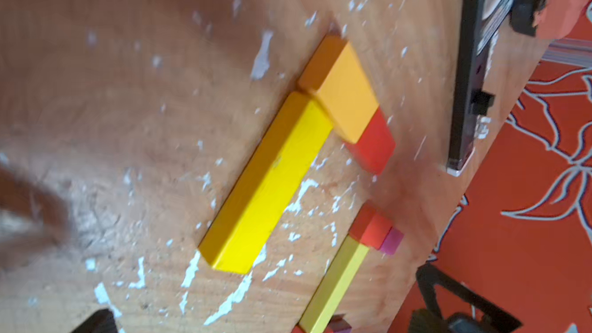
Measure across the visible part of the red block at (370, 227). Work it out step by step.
Physical span ~ 3.1 cm
Opposite edges: (361, 243), (379, 212)
Span in pixels = sqrt((379 - 361)**2 + (243 - 212)**2) = 36 px
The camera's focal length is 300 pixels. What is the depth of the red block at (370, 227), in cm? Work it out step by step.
Depth = focal length * physical span / span in pixels = 300 * 3.1 / 36 = 25.8 cm
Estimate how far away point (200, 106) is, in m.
0.120
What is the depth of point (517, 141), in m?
0.652
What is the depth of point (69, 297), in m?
0.113
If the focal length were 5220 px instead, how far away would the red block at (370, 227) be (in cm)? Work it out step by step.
Depth = focal length * physical span / span in pixels = 5220 * 3.1 / 36 = 449.5 cm
